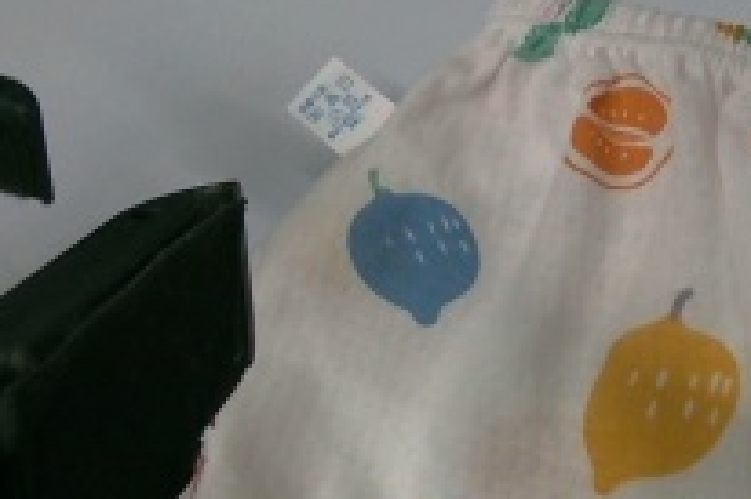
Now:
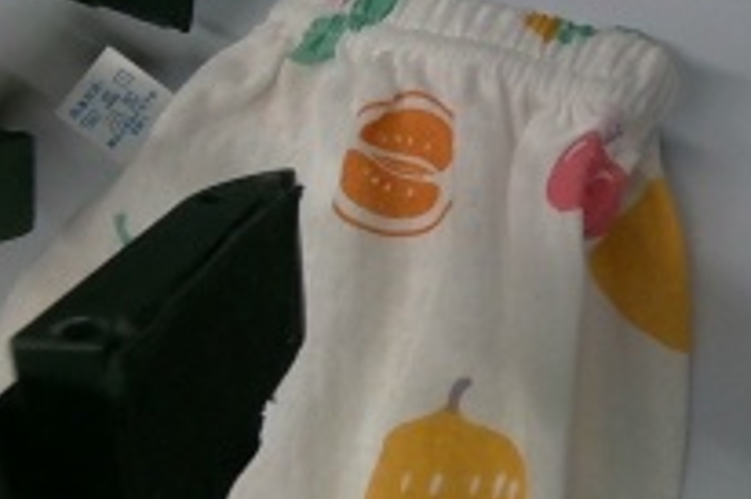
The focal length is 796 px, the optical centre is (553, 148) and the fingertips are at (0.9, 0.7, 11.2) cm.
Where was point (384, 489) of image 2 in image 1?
[612, 386]
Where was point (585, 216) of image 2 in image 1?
out of view
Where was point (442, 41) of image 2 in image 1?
[650, 39]
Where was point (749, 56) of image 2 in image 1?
out of view
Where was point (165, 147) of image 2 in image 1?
[410, 119]
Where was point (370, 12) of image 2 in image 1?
[581, 21]
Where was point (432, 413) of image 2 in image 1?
[657, 320]
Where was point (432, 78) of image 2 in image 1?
[644, 65]
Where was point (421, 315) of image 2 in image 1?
[636, 250]
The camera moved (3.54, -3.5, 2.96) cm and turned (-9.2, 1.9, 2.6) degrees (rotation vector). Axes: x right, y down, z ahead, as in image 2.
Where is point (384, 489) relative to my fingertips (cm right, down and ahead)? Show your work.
Match in image 1: (612, 386)
Lens distortion: small
Corrected for the turn = (612, 386) rotated by (9.2, -1.9, -2.6) degrees = (591, 250)
Parallax in y = 250 − 489 = -239 px
Pixels from centre = 250 − 148 = 102 px
Depth = (focal length × move down − pixels from centre × move ahead) ÷ parallax = (796 × (-3.5) − 102 × 2.96) ÷ (-239) = (-2786 − 301.92) ÷ (-239) = -3087.92 ÷ (-239) = 12.9 cm
Right of the camera = (x − centre x) × depth ÷ focal length = (384 − 553) × 12.9 ÷ 796 = -2.7 cm
Down from the camera = (y − centre y) × depth ÷ focal length = (489 − 148) × 12.9 ÷ 796 = 5.5 cm
From the fingertips = (right, down, depth) − fingertips = (-2.7, 5.5, 12.9) − (0.9, 0.7, 11.2) = (-3.6, 4.8, 1.7) cm
If I closed now, would that point be between the fingertips? no
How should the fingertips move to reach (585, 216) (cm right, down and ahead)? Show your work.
Match in image 1: out of view, so can't triangulate
Estimated depth ≈ 12.4 cm
Right of the camera = (x − centre x) × depth ÷ focal length = (585 − 553) × 12.4 ÷ 796 = 0.5 cm
Down from the camera = (y − centre y) × depth ÷ focal length = (216 − 148) × 12.4 ÷ 796 = 1.1 cm
From the fingertips = (right, down, depth) − fingertips = (0.5, 1.1, 12.4) − (0.9, 0.7, 11.2) = (-0.4, 0.4, 1.2) cm
If I closed now, would that point be between the fingertips? maybe
